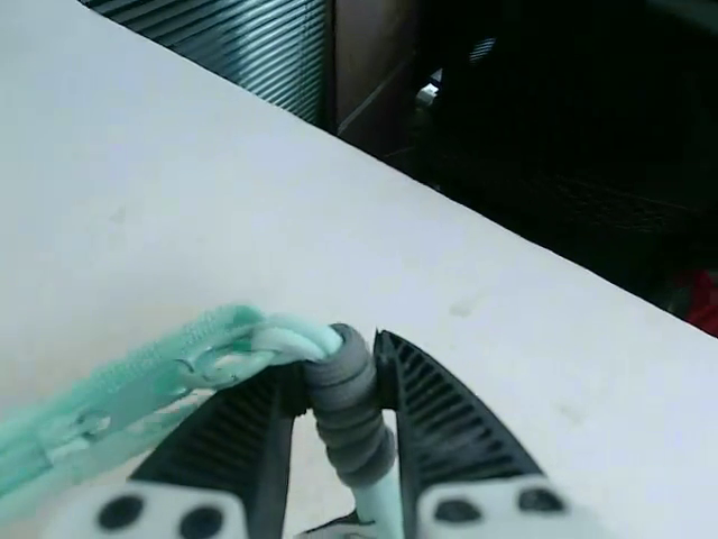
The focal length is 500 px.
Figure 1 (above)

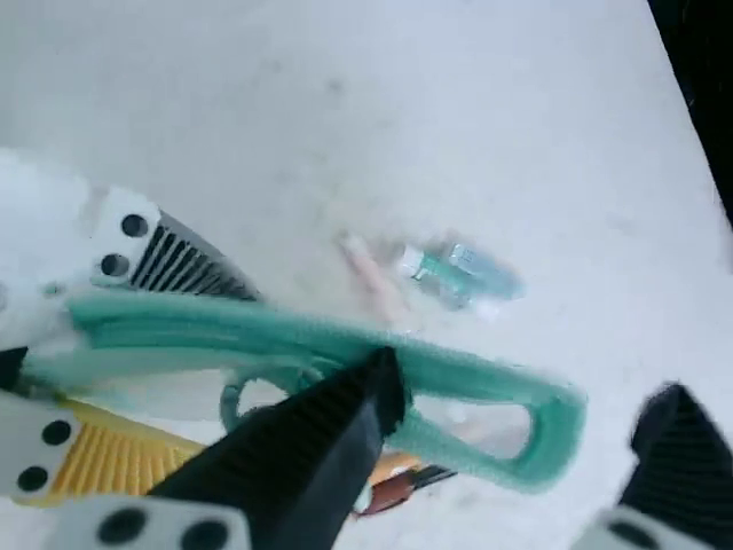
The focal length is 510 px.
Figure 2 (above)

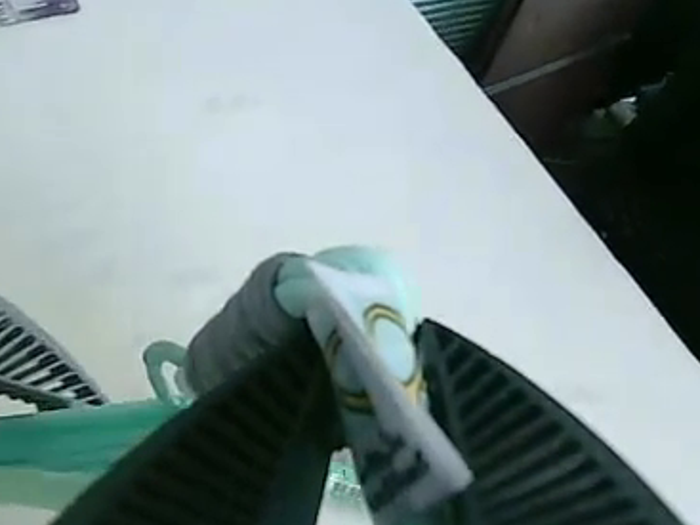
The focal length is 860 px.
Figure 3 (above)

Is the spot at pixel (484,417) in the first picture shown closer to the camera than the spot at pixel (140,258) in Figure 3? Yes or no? yes
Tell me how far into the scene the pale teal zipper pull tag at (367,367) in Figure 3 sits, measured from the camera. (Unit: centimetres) 11.4 cm
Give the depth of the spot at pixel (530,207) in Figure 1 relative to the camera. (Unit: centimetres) 72.8 cm
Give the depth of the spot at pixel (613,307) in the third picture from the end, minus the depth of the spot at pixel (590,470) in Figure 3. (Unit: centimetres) 34.7 cm
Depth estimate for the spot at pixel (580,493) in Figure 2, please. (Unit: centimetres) 32.0 cm
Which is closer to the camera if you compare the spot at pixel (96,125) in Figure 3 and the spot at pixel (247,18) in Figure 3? the spot at pixel (96,125) in Figure 3
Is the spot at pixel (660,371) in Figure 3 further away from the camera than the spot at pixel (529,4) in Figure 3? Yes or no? no
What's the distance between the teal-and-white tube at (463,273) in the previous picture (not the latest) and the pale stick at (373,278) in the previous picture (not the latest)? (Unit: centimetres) 5.2 cm
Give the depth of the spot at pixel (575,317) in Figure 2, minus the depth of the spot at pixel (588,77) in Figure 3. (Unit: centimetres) -97.4 cm
